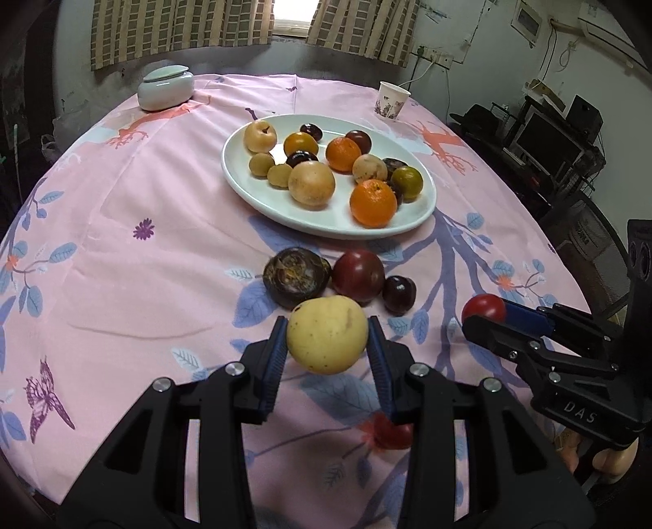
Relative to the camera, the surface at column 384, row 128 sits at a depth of 45.1 cm.
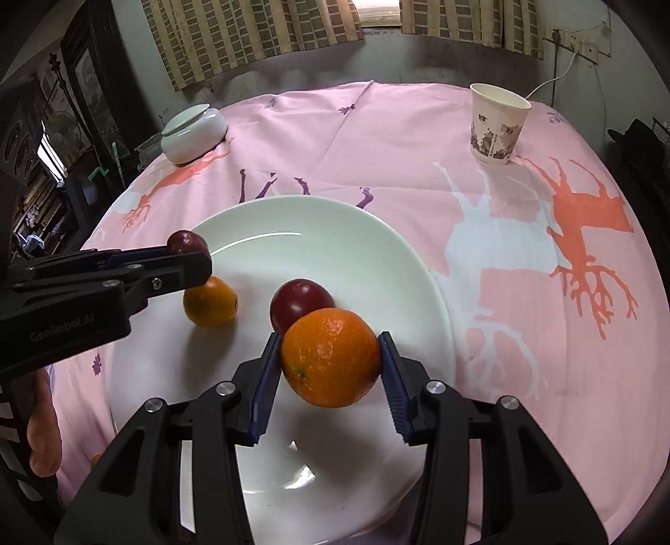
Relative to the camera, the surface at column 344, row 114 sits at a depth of 35.2 cm.
